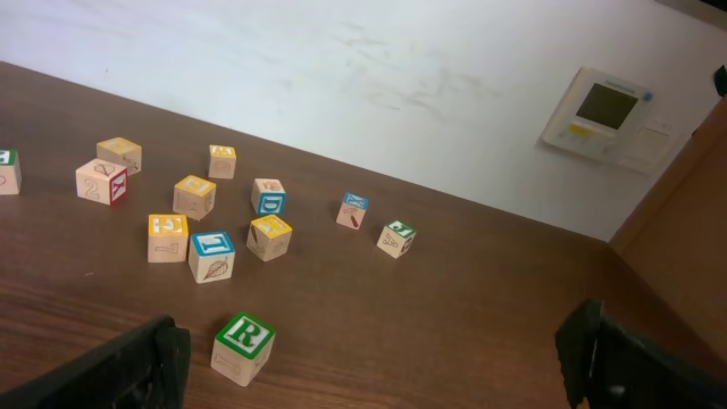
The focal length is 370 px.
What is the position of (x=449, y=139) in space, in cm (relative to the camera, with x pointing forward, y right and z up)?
(61.9, 15.0, 10.8)

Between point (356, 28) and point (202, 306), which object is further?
point (356, 28)

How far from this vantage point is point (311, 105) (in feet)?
1.919

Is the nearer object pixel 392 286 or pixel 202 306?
pixel 202 306

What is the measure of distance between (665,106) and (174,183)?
0.757 meters

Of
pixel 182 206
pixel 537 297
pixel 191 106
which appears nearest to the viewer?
pixel 182 206

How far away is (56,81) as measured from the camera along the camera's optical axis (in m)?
0.546

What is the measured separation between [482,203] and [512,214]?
0.204 feet

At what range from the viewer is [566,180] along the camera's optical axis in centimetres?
66.6

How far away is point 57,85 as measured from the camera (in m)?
0.536

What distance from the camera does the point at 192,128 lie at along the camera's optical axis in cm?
55.6

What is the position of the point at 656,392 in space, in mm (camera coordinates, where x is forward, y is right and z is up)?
(67, 55, -35)

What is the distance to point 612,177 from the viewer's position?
2.192ft

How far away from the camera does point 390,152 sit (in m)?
0.627

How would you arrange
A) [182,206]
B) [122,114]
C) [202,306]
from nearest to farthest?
[202,306]
[182,206]
[122,114]

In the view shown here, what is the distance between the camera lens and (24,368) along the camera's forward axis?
21.7 centimetres

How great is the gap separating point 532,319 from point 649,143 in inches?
17.44

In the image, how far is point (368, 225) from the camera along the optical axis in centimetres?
48.4

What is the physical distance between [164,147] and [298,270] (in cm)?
27.0

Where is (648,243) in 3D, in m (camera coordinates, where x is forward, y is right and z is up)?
(0.658, 0.519, -0.073)

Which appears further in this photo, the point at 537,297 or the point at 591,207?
the point at 591,207

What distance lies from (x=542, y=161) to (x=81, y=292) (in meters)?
0.663

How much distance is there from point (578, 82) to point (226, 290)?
0.595 meters
